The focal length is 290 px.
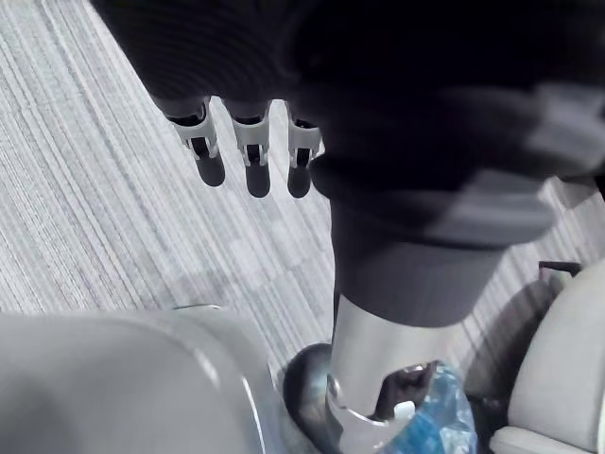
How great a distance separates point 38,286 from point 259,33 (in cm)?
52.5

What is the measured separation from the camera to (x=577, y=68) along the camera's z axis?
0.043m

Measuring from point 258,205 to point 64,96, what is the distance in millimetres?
348

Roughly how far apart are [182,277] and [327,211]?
318 millimetres

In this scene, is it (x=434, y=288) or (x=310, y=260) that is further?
(x=310, y=260)

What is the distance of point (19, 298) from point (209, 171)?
0.439 m

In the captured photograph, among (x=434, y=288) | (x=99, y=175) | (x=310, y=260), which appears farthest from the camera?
(x=310, y=260)

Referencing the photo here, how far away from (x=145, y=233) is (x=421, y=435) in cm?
51.3

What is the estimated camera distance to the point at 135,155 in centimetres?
48.5

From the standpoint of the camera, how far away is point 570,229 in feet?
3.513

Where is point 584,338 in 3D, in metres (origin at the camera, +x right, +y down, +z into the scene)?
(0.531, 0.197, 0.545)

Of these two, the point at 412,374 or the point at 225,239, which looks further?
the point at 225,239

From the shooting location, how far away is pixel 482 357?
76.7cm

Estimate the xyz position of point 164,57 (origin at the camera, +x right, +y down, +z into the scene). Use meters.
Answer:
(-0.034, -0.042, 0.067)

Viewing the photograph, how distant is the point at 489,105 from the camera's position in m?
0.048

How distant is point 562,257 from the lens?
1014 millimetres

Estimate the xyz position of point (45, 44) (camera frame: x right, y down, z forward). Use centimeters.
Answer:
(-42.2, -30.6, 45.3)

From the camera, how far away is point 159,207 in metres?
0.488

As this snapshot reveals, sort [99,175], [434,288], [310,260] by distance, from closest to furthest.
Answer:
[434,288], [99,175], [310,260]

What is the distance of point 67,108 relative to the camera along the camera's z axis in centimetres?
45.4

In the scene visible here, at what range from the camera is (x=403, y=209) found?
0.188 ft

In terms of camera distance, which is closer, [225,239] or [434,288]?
[434,288]

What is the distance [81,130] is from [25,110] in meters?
0.076
